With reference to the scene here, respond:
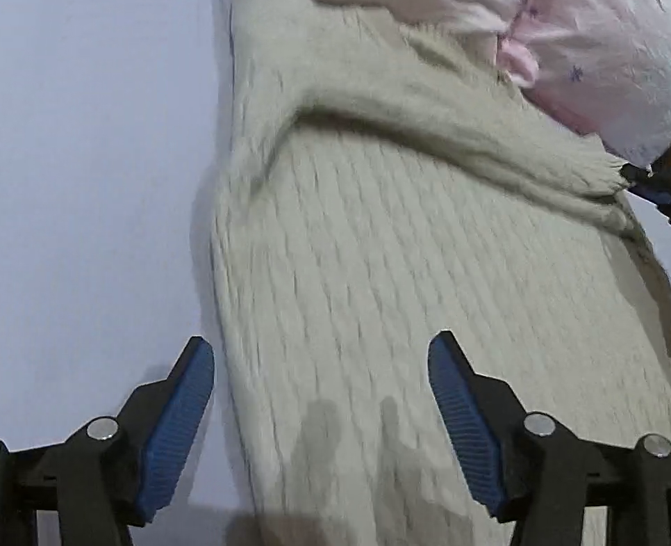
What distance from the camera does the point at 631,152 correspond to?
590 mm

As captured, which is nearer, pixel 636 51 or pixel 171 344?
pixel 171 344

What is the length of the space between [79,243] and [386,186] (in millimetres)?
161

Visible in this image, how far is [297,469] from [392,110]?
0.210 m

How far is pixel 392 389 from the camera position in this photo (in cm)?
17.1

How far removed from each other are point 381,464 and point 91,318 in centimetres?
11.7

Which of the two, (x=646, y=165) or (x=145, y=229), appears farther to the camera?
(x=646, y=165)

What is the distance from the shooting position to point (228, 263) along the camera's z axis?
15.8cm

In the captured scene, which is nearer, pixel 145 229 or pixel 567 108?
pixel 145 229

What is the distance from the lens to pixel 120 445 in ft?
0.226

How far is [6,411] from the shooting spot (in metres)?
0.101

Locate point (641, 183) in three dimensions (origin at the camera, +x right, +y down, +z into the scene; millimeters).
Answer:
(320, -85, 358)

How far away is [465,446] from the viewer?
0.287 feet

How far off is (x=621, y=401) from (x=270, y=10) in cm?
37.7

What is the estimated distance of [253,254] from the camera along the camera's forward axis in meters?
0.166

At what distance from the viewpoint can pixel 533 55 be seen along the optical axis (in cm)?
43.3

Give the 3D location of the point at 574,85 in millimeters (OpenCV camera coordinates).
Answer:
(315, -236, 458)

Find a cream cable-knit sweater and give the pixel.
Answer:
(394, 268)
